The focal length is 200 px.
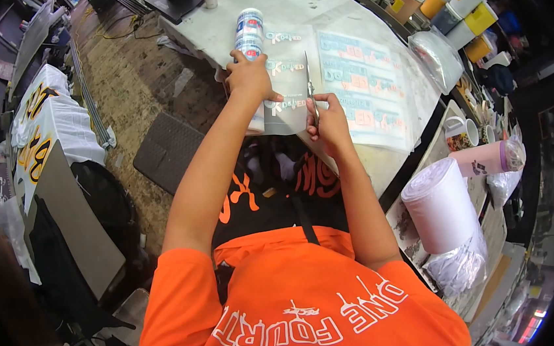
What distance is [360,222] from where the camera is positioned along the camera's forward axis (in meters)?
0.340

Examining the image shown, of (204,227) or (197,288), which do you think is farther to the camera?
(204,227)

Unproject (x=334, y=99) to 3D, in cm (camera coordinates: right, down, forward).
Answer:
(11.4, -14.3, 37.0)

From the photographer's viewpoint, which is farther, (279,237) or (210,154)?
(279,237)

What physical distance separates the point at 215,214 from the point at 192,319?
6.25 inches

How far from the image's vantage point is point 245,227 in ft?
1.741

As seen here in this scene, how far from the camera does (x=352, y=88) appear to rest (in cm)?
44.7

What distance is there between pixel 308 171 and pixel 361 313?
0.472 m

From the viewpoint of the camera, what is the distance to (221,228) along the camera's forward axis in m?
0.549

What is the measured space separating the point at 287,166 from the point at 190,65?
0.992 m

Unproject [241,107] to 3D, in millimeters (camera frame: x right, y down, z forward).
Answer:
(-55, -100, 299)

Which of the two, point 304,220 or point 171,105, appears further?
point 171,105

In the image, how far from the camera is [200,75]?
1227 mm

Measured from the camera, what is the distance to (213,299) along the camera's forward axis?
21.4 cm

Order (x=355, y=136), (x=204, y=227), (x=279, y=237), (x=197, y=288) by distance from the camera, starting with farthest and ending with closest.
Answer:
(x=279, y=237)
(x=355, y=136)
(x=204, y=227)
(x=197, y=288)

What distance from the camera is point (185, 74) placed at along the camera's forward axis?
3.908ft

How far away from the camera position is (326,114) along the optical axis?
1.097 ft

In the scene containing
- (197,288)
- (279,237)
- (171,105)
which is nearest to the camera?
(197,288)

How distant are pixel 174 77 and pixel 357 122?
1.317 metres

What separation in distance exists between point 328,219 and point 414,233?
0.253 metres

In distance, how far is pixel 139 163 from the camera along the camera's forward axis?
2.295ft

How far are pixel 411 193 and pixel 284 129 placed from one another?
313mm

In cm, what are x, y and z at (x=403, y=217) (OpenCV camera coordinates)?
(32.1, 11.6, 43.3)
